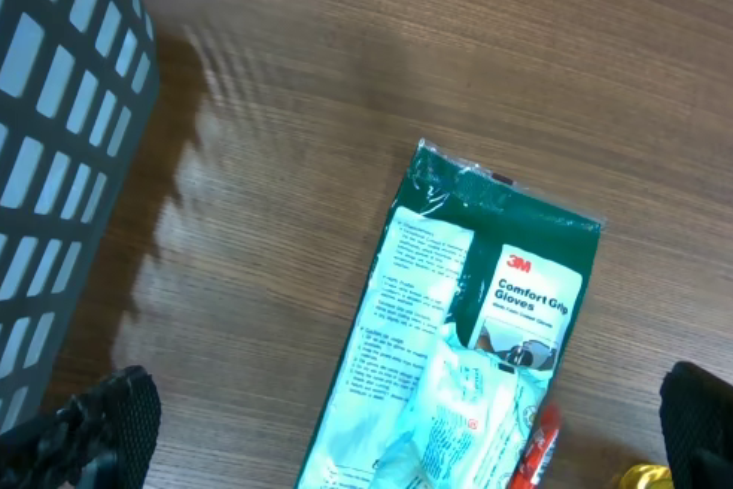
Q1. Is the package at pixel column 480, row 270 positioned less than 10 cm from the arm's fingertips?
A: Yes
B: No
A1. B

